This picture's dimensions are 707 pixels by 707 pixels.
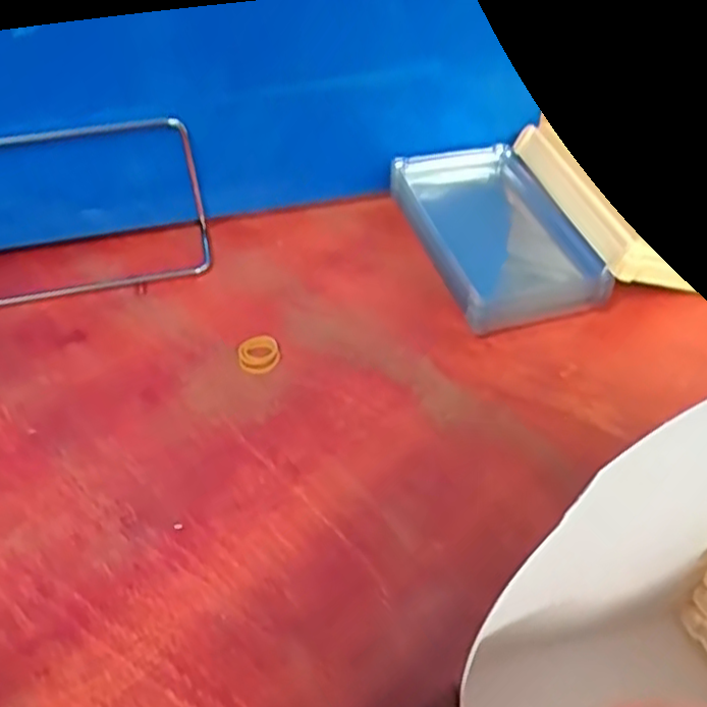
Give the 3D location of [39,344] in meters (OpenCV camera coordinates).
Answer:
(-0.176, -0.005, 0.400)

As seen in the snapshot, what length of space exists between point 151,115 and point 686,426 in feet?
1.13

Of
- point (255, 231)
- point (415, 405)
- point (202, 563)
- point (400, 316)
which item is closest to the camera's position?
point (202, 563)

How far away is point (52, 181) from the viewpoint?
1.474 feet

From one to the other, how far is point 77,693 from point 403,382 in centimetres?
20.2

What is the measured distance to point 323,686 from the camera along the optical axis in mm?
267

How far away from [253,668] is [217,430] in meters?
0.12

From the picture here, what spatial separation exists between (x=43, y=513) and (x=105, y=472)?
33 millimetres

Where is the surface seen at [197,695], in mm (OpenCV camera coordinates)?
(-58, 126, 264)

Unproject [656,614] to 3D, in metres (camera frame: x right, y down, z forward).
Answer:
(0.111, 0.096, 0.261)

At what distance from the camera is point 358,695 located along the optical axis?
0.27 meters

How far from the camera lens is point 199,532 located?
31.0 cm

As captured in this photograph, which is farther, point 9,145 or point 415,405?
point 9,145

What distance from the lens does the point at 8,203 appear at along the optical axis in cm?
46.3

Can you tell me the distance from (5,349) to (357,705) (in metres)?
0.27

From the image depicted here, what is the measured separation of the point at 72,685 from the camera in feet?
0.88

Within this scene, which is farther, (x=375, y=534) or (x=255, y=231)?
(x=255, y=231)

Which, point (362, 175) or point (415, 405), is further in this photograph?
point (362, 175)

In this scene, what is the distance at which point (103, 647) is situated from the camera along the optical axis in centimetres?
27.7

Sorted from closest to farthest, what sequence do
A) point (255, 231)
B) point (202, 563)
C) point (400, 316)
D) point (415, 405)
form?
point (202, 563), point (415, 405), point (400, 316), point (255, 231)

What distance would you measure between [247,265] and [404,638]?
257mm

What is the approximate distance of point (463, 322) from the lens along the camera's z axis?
399 millimetres

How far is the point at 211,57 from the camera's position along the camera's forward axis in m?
0.39
